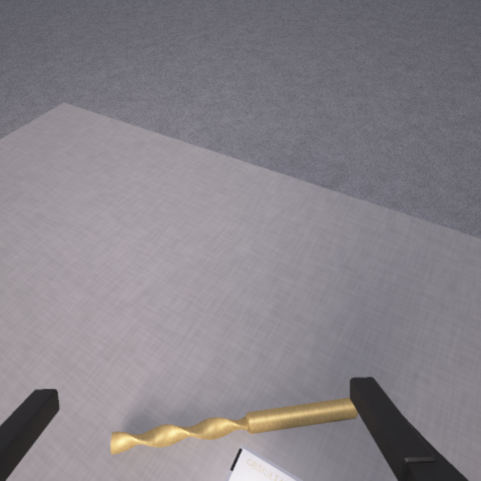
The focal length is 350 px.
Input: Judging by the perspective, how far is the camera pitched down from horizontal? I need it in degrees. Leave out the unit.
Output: 49
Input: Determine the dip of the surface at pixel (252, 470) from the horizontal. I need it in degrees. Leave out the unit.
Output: 0
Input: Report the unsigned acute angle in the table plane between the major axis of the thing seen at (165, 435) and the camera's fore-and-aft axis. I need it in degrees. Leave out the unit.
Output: 83
